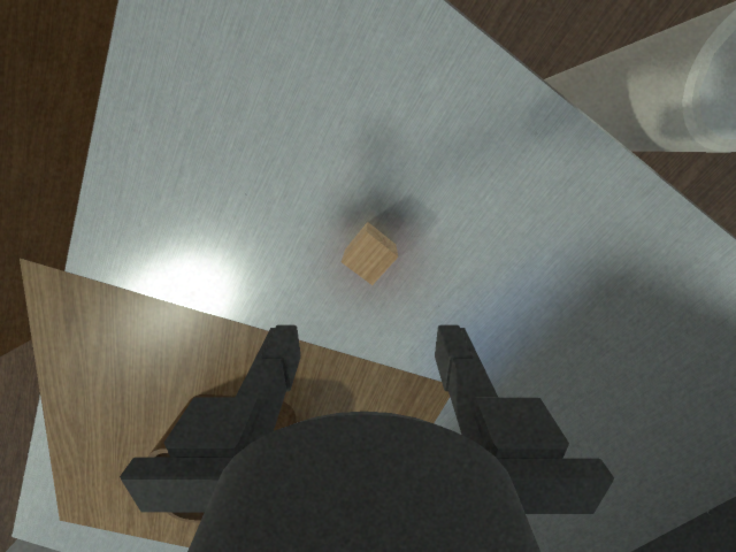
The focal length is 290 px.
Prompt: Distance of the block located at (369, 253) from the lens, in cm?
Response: 22.3 centimetres.

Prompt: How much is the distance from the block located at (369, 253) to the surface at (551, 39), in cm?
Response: 83.2 centimetres.

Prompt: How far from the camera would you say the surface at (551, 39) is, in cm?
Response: 69.1 centimetres.

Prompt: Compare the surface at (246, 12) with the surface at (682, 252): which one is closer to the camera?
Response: The surface at (246, 12).

